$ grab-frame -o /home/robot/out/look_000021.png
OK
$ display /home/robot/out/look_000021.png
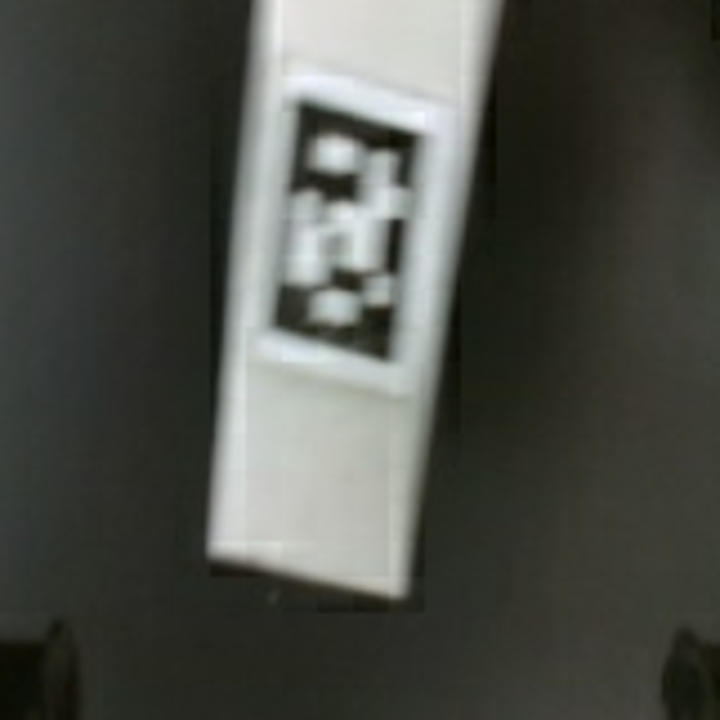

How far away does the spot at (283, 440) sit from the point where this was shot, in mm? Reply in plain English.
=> Looking through the camera, the spot at (283, 440) is about 108 millimetres away.
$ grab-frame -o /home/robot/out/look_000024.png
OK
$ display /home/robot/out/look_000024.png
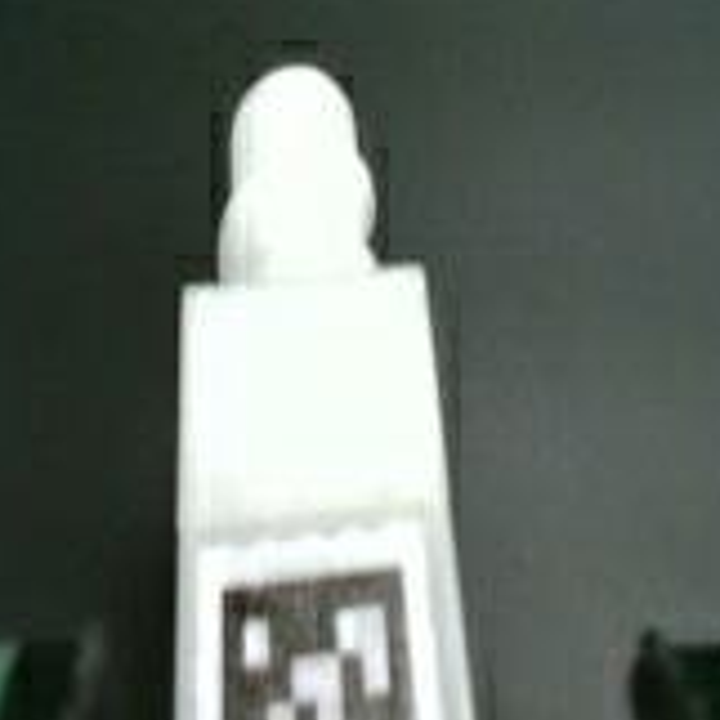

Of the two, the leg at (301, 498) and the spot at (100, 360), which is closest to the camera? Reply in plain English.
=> Looking at the leg at (301, 498) and the spot at (100, 360), what sits nearer the lens is the leg at (301, 498).
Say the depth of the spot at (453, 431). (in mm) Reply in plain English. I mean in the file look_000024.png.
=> The estimated depth of the spot at (453, 431) from the camera is 121 millimetres.
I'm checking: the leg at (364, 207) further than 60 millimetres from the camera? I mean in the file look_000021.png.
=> yes
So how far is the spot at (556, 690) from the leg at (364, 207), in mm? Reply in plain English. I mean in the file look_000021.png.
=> In the real scene, the spot at (556, 690) and the leg at (364, 207) are separated by 84 millimetres, point to point.
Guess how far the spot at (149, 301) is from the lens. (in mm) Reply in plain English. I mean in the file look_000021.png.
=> Seen from the camera, the spot at (149, 301) lies at a depth of 135 millimetres.
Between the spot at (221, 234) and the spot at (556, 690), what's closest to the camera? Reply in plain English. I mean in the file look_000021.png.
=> Depth-wise, of the spot at (221, 234) and the spot at (556, 690), the nearer is the spot at (221, 234).
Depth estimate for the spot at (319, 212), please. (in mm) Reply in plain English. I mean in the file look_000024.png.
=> The picture puts the spot at (319, 212) at a depth of 101 millimetres.
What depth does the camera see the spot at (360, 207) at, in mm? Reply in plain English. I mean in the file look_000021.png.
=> The distance between the lens and the spot at (360, 207) is 102 millimetres.
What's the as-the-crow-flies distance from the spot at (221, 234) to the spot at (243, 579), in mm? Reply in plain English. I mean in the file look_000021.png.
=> The vector from the spot at (221, 234) to the spot at (243, 579) has a length of 42 millimetres.
